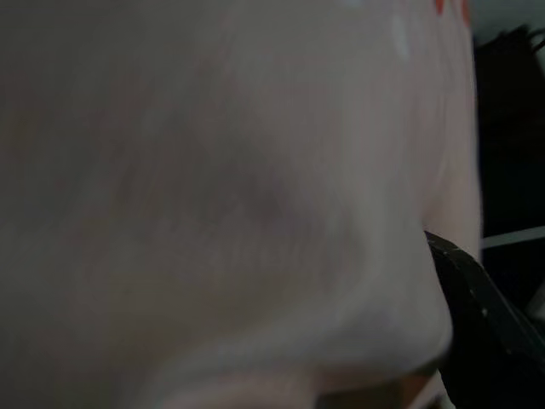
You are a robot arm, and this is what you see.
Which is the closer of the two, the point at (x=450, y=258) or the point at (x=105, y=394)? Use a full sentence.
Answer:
Comparing the point at (x=450, y=258) and the point at (x=105, y=394), the smaller distance from the camera belongs to the point at (x=105, y=394).
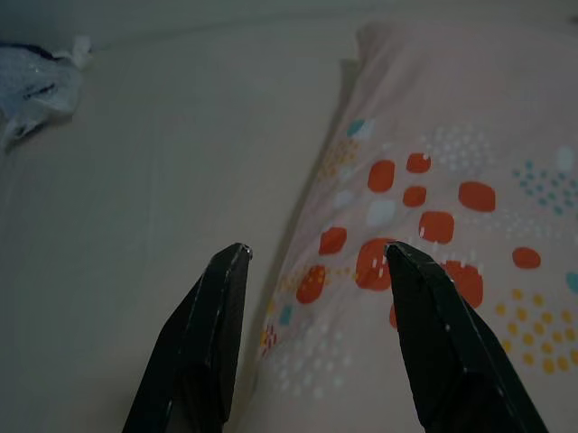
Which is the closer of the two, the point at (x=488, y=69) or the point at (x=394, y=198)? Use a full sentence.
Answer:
Comparing the point at (x=488, y=69) and the point at (x=394, y=198), the smaller distance from the camera belongs to the point at (x=394, y=198).
